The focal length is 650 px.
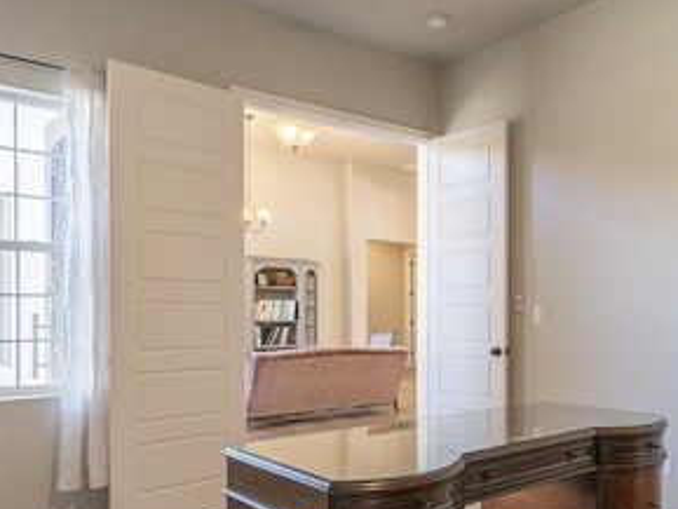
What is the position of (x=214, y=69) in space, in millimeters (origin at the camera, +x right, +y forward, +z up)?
(-680, 4134, 1061)

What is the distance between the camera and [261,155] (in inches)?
363

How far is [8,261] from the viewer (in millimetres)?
3663

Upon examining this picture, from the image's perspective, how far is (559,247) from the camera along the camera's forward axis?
3971mm

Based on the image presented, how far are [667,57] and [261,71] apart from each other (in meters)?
2.39

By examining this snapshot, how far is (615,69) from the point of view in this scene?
3717 mm

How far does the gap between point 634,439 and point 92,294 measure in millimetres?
2699

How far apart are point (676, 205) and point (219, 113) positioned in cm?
261

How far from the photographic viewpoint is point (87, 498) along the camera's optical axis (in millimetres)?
3562

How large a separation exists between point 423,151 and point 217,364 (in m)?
2.28

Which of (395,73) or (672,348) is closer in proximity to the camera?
(672,348)

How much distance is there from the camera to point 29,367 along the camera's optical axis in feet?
12.0

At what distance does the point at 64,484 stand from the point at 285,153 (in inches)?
256

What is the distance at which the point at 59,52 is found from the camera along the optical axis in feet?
12.1

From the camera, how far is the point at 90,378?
11.4 ft

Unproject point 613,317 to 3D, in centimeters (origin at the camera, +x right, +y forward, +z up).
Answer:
(162, 358, -37)

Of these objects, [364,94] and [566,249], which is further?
[364,94]

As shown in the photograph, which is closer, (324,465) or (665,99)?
(324,465)

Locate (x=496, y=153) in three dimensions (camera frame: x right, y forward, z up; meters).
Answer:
(1.08, 4.34, 0.67)

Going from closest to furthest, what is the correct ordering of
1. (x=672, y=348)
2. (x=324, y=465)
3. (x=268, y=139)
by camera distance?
1. (x=324, y=465)
2. (x=672, y=348)
3. (x=268, y=139)

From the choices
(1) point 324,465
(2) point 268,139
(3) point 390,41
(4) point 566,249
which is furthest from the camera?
(2) point 268,139

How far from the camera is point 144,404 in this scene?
3.57 meters

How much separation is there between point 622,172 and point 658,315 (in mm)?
862
